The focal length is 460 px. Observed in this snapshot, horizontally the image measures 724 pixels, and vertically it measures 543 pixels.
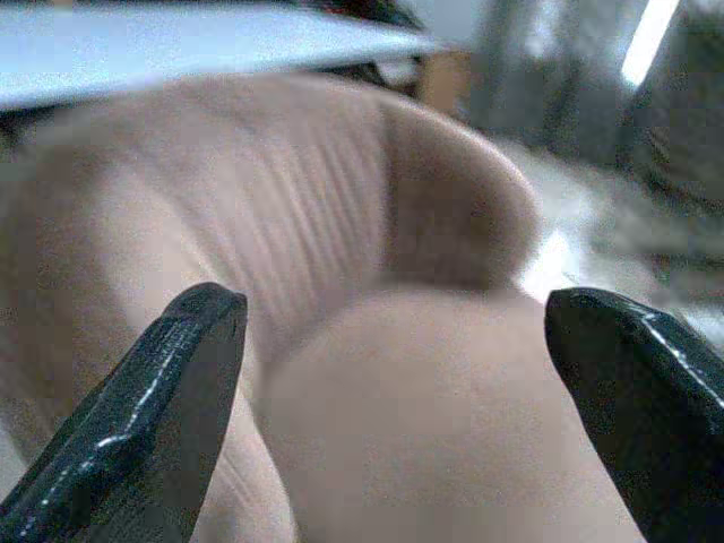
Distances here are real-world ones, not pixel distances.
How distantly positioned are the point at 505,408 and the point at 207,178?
0.451 metres

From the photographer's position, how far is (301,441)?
54.5cm

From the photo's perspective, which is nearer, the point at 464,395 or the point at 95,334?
the point at 95,334

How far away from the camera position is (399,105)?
0.760 meters

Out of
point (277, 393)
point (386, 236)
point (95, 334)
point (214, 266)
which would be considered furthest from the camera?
point (386, 236)

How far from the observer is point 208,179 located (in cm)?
50.7

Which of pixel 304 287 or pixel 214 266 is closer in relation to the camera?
pixel 214 266

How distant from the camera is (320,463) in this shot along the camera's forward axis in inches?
20.48

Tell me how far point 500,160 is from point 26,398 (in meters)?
0.716

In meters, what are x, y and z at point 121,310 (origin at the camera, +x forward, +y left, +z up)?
(0.326, 0.170, -0.031)

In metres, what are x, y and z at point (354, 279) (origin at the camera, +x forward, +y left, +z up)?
(0.748, 0.010, -0.021)

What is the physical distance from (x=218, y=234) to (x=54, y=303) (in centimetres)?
21.9

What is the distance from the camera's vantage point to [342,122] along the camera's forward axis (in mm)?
688

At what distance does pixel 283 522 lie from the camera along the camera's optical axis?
362 mm

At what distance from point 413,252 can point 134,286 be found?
525 millimetres

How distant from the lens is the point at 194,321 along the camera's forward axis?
7.6 centimetres

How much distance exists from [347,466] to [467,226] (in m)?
0.446

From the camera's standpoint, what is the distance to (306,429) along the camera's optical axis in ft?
1.835

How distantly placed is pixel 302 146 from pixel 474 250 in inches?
13.90

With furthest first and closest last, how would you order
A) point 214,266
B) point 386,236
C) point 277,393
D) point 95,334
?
point 386,236 > point 277,393 > point 214,266 > point 95,334

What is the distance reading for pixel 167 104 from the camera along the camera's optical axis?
1.690ft

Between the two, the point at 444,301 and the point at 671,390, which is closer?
the point at 671,390

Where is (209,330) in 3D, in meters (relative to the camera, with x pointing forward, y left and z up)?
(0.075, 0.025, -0.010)
